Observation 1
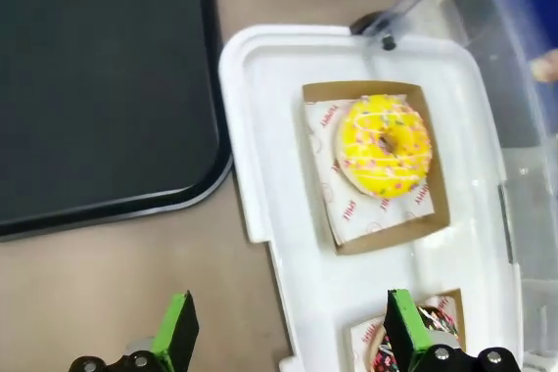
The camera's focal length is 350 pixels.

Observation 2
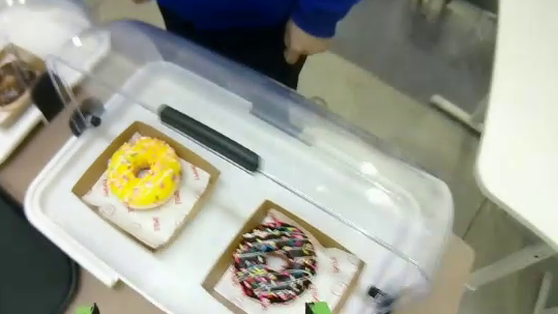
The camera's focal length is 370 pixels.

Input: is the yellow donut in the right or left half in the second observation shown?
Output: left
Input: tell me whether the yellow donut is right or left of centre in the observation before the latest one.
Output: right
